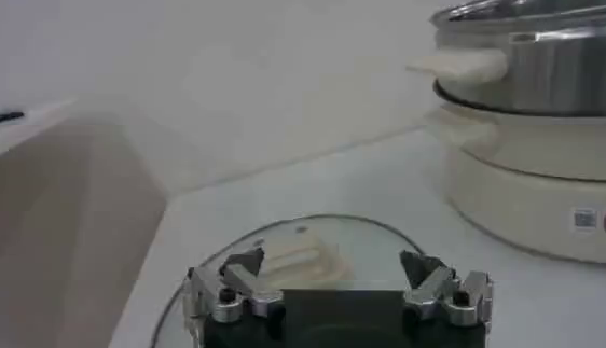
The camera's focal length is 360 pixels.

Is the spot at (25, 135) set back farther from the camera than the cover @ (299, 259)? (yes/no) Yes
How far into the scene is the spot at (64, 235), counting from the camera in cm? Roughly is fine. 68cm
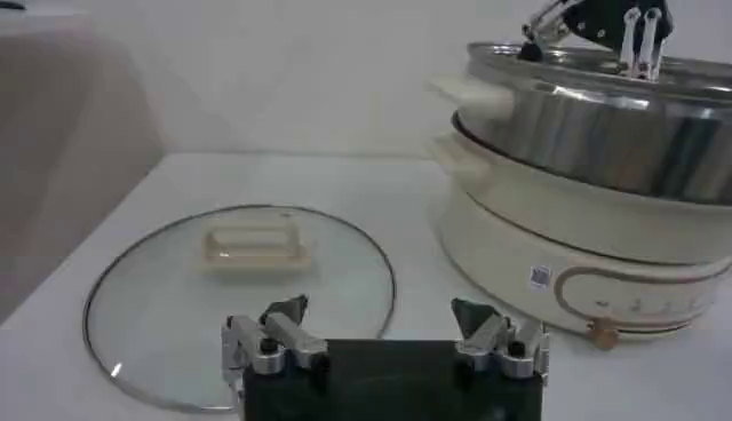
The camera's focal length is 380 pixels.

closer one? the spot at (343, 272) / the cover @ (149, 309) The cover @ (149, 309)
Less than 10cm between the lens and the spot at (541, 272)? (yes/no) No
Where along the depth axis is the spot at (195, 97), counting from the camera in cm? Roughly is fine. 61cm
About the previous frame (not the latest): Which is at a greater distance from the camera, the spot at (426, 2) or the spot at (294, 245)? The spot at (426, 2)
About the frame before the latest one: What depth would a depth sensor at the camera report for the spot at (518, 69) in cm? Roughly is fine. 27cm
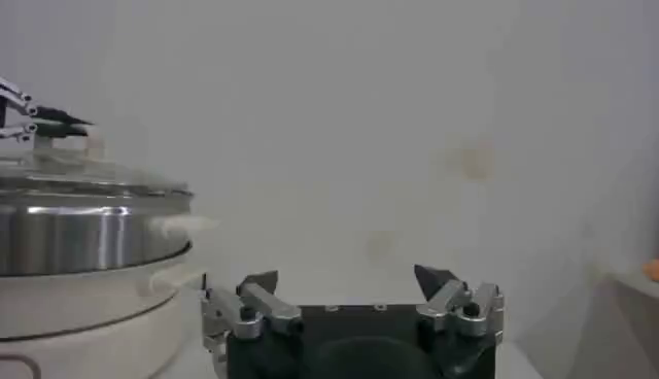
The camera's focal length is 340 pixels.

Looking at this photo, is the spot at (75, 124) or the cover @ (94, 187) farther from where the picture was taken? The spot at (75, 124)
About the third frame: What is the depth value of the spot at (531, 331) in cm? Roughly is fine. 60cm
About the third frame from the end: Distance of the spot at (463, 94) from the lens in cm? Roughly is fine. 33cm
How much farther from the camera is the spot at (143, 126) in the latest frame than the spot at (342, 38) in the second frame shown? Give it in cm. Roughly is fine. 15cm
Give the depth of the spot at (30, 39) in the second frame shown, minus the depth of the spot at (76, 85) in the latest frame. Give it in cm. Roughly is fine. -21cm
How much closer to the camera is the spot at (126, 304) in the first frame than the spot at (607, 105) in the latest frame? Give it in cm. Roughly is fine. 14cm
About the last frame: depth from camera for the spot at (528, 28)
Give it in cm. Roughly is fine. 59cm
